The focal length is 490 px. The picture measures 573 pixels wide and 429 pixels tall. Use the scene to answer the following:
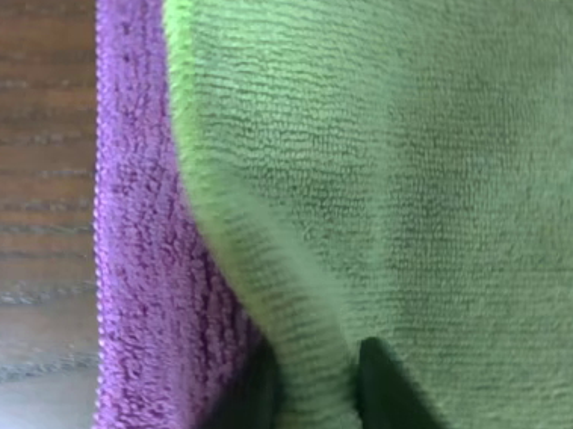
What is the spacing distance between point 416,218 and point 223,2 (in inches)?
2.58

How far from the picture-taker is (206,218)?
3.98 inches

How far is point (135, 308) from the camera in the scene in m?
0.112

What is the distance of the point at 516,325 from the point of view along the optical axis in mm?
116

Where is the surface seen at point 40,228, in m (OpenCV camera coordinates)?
(-0.058, 0.003, 0.119)

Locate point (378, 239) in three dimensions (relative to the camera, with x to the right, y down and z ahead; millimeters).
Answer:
(21, 6, 112)

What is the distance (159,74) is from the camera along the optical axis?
0.364ft

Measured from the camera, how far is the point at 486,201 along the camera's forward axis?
0.118 m

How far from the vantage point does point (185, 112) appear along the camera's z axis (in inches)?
4.13

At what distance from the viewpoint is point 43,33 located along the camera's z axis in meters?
0.119

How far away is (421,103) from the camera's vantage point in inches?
4.61

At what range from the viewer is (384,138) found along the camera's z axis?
0.114 meters

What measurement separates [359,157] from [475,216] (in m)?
0.033

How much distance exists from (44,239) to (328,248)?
0.222 feet

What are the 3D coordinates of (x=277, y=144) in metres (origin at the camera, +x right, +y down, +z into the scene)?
(-0.002, -0.015, 0.107)

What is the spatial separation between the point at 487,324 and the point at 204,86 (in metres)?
0.085

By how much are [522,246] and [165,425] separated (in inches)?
3.69

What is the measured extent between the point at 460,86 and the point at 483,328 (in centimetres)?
5.9
